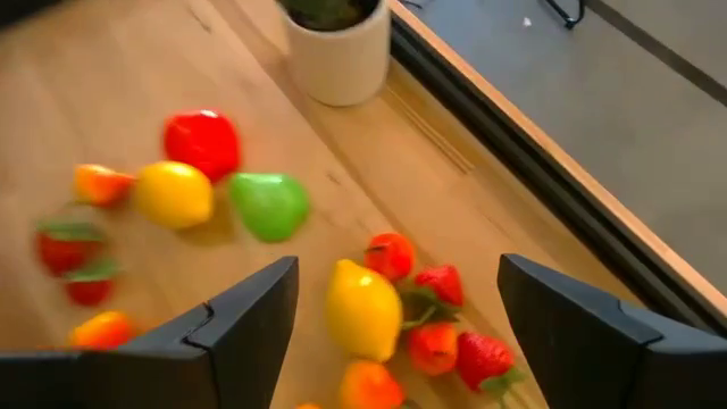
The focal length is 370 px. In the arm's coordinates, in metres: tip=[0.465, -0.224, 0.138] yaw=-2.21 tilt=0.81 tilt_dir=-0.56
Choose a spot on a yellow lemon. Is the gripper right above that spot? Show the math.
Yellow lemon: at (364, 300)
Where the gripper would land: (404, 322)
Error right in the picture ≈ -0.023 m
Error up in the picture ≈ 0.010 m
Picture right, in the arm's axes = (cos(yaw), sin(yaw)) = (cos(-2.21), sin(-2.21)) = (-0.597, -0.803)
Picture up, in the arm's axes = (-sin(yaw), cos(yaw)) = (0.803, -0.597)
Move = error right * picture right + error up * picture up = -0.023 * (-0.597, -0.803) + 0.010 * (0.803, -0.597) = (0.022, 0.012) m
Goal = tip + move = (0.465, -0.224) + (0.022, 0.012) = (0.487, -0.212) m
Distance to move = sqrt(0.022^2 + 0.012^2) = 0.025 m
Lined up (within 0.02 m)? 0.025 >= 0.02, so no
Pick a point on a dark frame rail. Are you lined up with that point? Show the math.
Dark frame rail: at (511, 136)
Where the gripper would land: (404, 322)
Error right in the picture ≈ 0.082 m
Error up in the picture ≈ 0.131 m
Picture right, in the arm's axes = (cos(yaw), sin(yaw)) = (cos(-2.21), sin(-2.21)) = (-0.597, -0.803)
Picture up, in the arm's axes = (-sin(yaw), cos(yaw)) = (0.803, -0.597)
Move = error right * picture right + error up * picture up = 0.082 * (-0.597, -0.803) + 0.131 * (0.803, -0.597) = (0.056, -0.144) m
Goal = tip + move = (0.465, -0.224) + (0.056, -0.144) = (0.521, -0.368) m
Distance to move = sqrt(0.056^2 + (-0.144)^2) = 0.155 m
Lined up (within 0.02 m)? 0.155 >= 0.02, so no
